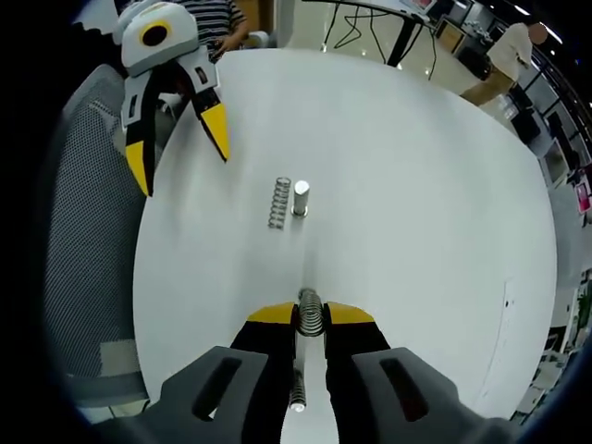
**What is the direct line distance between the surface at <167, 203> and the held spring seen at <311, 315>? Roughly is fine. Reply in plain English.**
About 8 in, straight-line.

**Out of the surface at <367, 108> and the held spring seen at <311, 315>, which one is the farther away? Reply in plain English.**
The surface at <367, 108> is the more distant one.

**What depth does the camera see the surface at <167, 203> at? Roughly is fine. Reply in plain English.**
Its depth is about 8 in.

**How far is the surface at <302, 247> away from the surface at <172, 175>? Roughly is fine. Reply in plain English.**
Somewhere around 7 in.

